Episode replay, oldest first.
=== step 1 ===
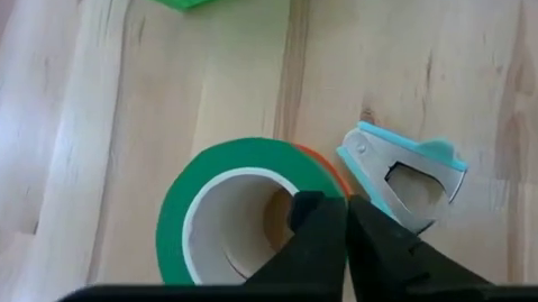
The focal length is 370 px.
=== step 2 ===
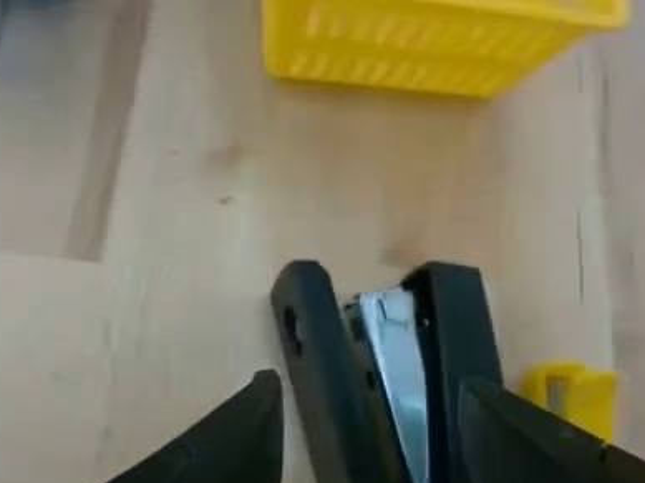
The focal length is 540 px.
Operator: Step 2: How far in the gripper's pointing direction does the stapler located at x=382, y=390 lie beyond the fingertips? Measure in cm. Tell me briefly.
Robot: Estimated 4.1 cm.
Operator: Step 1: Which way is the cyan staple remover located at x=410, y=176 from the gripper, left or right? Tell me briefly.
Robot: Right, judging by the image.
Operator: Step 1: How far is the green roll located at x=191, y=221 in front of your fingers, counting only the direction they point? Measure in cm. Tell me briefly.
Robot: About 0.6 cm, forward only.
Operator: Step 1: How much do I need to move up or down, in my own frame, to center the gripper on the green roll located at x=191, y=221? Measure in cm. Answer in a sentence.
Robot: Go 0.8 cm down.
